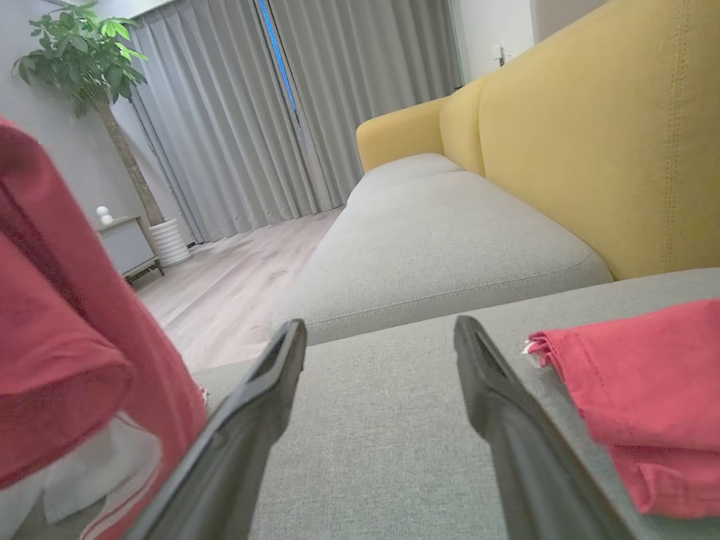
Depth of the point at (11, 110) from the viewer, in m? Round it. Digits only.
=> 2.45
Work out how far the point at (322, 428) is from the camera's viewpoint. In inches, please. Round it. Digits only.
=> 11
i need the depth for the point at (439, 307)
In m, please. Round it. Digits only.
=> 0.54
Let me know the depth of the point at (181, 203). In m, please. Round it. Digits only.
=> 3.90
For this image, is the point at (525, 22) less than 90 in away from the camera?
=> yes
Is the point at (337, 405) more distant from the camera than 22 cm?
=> yes
